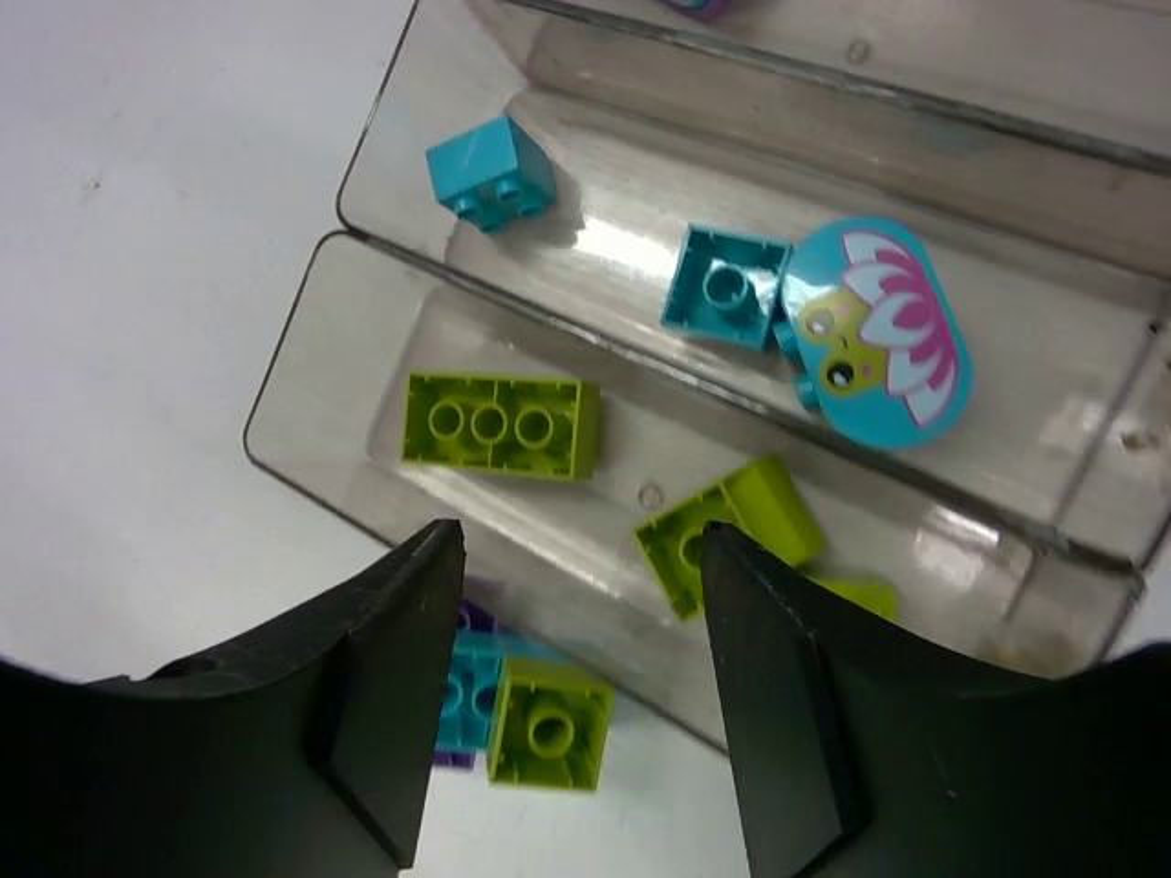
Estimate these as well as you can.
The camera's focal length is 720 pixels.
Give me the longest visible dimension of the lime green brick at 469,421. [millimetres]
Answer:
approximately 65 millimetres
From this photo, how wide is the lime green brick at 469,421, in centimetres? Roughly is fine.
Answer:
approximately 3 centimetres
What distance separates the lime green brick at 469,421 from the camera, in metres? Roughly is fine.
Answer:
approximately 0.24 metres
